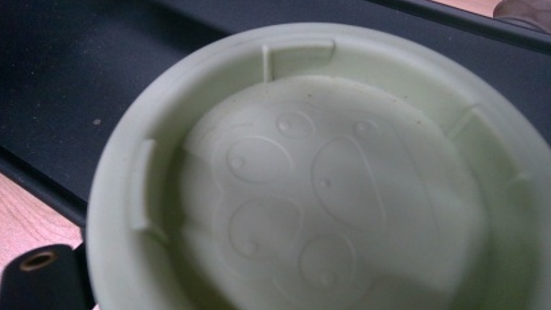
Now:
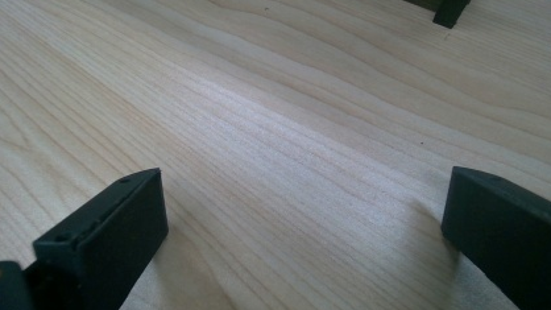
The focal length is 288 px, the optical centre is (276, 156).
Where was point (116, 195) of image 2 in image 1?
on the gripper
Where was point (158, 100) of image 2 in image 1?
out of view
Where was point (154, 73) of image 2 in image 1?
out of view
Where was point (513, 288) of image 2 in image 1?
on the gripper
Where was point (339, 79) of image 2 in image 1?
out of view
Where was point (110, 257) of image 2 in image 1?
on the gripper
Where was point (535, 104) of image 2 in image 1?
out of view
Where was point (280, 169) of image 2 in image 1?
out of view
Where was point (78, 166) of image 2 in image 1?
out of view
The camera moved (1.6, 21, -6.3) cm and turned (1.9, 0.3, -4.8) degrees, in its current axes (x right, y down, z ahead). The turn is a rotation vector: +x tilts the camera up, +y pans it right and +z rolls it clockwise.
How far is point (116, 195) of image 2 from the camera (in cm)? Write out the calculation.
In image 1: it moves with the camera, so can't triangulate
Depth ≈ 6.6 cm
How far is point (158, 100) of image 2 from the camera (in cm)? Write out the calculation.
In image 1: out of view, so can't triangulate
Depth ≈ 12.0 cm
